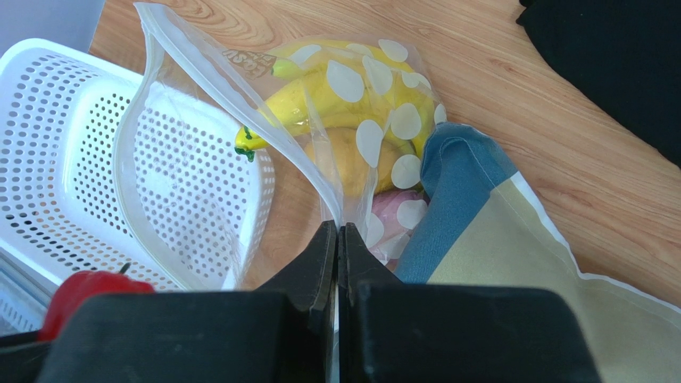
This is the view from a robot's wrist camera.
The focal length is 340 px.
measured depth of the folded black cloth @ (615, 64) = 28.0 cm
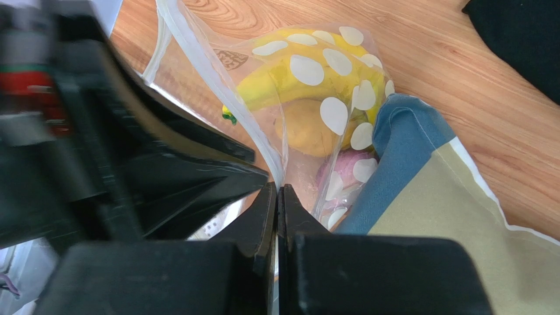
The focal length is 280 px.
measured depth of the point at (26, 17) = 8.4 cm
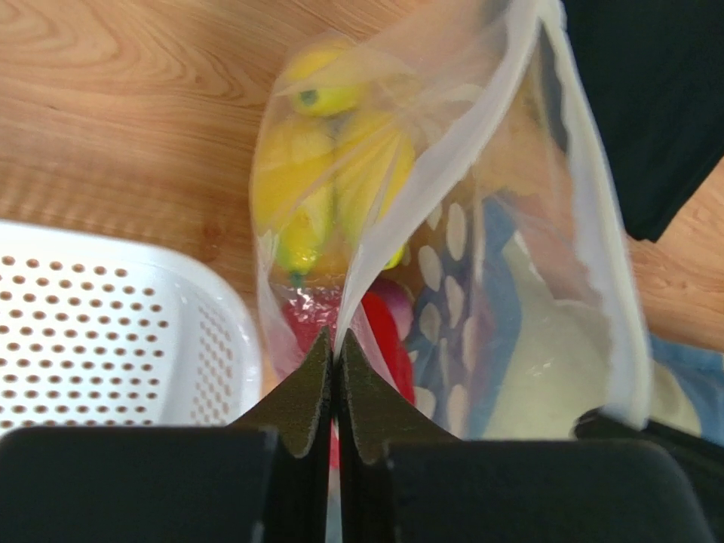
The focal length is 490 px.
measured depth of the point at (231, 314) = 24.9 cm
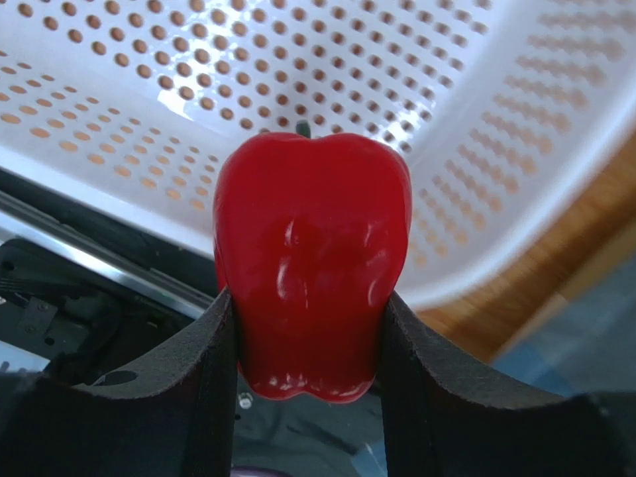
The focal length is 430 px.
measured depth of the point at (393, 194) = 11.8 cm
